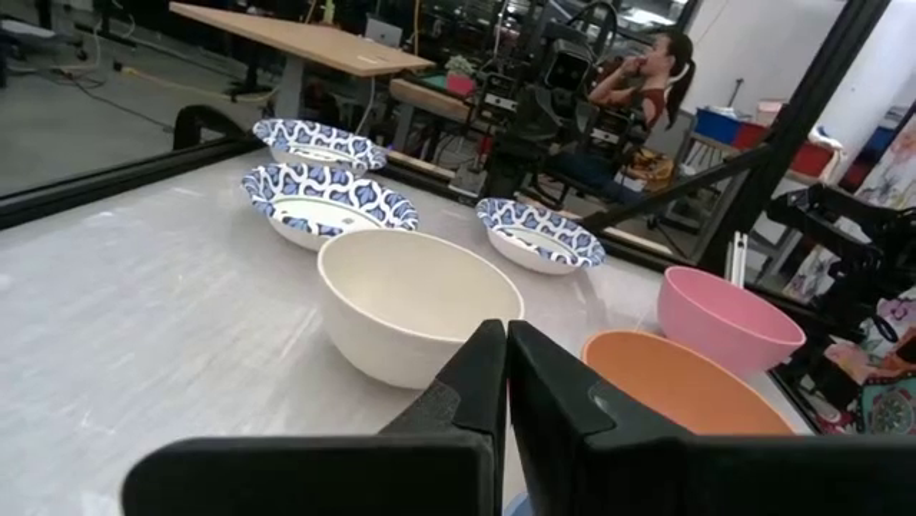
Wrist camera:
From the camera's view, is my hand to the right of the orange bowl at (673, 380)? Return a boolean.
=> False
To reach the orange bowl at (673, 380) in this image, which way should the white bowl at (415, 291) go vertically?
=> Down
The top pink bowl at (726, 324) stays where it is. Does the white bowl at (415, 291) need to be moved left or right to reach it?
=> Right
